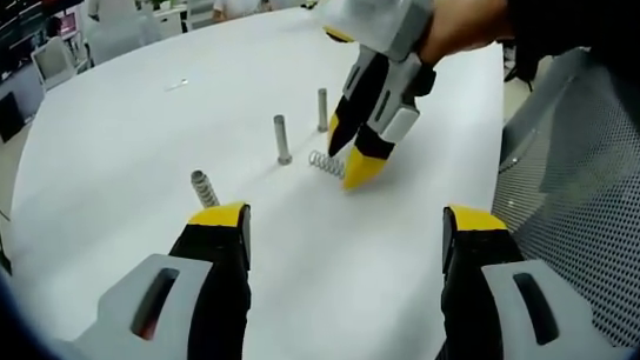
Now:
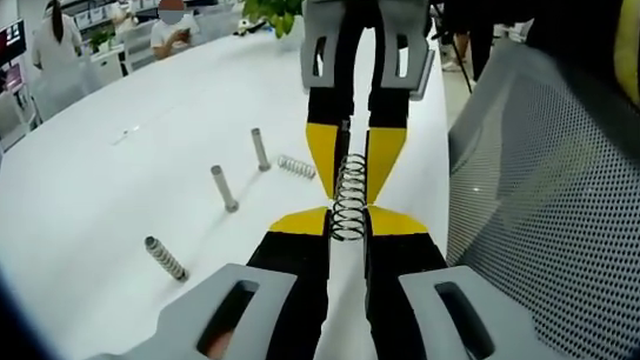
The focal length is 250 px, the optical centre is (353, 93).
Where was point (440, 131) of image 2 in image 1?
[495, 126]
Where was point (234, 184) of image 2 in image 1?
[290, 139]
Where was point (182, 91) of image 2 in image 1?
[246, 50]
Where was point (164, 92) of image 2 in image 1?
[226, 49]
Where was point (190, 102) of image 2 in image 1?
[253, 61]
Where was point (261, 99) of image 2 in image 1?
[326, 68]
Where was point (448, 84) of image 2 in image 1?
[504, 90]
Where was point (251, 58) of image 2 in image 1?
[317, 30]
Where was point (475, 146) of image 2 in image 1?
[527, 144]
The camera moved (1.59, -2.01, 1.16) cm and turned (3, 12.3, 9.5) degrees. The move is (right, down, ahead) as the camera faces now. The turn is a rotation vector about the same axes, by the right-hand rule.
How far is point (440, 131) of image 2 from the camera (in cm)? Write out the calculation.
Same point in image 1: (495, 126)
Lens distortion: too large to triangulate
Depth by eye ≈ 37.1 cm
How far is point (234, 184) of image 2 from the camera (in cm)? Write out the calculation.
Same point in image 1: (290, 139)
Lens distortion: too large to triangulate
Depth by eye ≈ 26.8 cm
